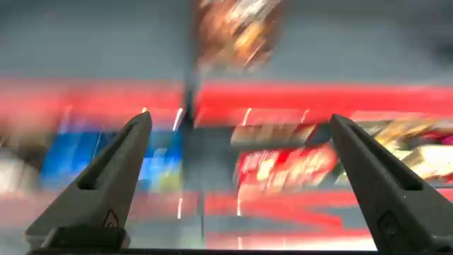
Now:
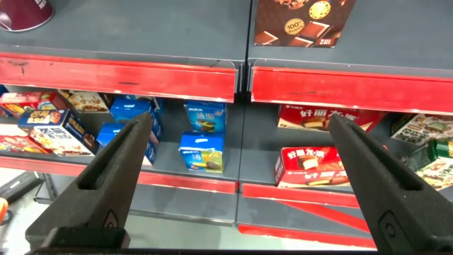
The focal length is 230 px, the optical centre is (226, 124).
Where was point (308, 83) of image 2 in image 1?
[249, 96]
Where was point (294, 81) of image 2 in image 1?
[237, 95]
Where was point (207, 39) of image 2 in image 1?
[154, 63]
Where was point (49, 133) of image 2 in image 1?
out of view
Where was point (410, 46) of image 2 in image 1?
[325, 61]
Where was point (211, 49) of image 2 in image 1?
[160, 72]
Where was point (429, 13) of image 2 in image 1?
[338, 34]
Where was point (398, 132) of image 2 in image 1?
hidden
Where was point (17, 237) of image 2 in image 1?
out of view
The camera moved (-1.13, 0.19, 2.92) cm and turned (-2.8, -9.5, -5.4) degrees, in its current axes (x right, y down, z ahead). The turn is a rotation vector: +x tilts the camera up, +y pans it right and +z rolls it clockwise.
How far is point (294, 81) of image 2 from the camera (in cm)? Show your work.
Same point in image 1: (237, 95)
Lens distortion: small
Corrected for the turn = (237, 95) rotated by (2.8, 9.5, 5.4) degrees = (279, 86)
Parallax in x = 279 - 294 = -15 px
Pixels from centre = 279 - 226 = 53 px
Depth = (focal length · move right - pixels from centre · move ahead) / parallax = (230 · (-1.13) - 53 · 2.92) / (-15) = (-259.9 - 154.76) / (-15) = -414.66 / (-15) = 27.6 cm
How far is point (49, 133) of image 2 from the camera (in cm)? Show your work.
Same point in image 1: out of view, so can't triangulate
Estimated depth ≈ 54.6 cm
